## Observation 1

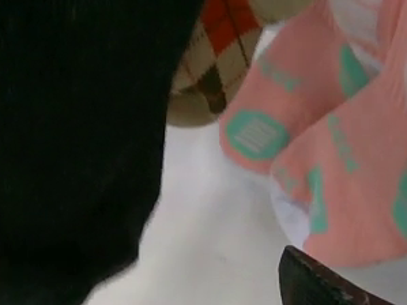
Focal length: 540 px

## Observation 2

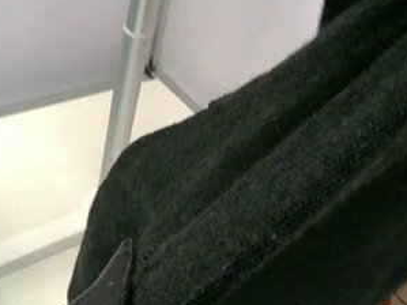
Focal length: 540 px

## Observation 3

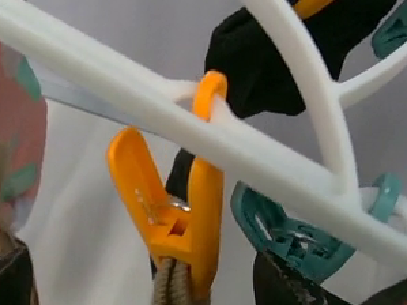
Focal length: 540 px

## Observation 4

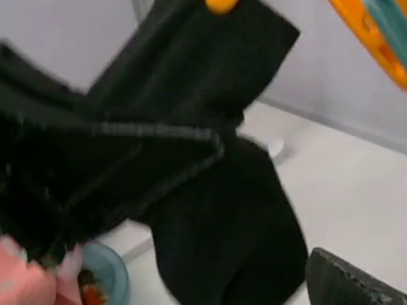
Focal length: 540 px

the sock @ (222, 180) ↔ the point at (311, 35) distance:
67.3 cm
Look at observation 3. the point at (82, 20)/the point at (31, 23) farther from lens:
the point at (82, 20)
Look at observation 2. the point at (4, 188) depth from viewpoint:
60.6 cm
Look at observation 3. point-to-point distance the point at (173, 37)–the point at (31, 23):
46.2 cm
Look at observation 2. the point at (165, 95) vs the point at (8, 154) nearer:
the point at (8, 154)
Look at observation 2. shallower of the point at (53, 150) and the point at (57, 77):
the point at (53, 150)
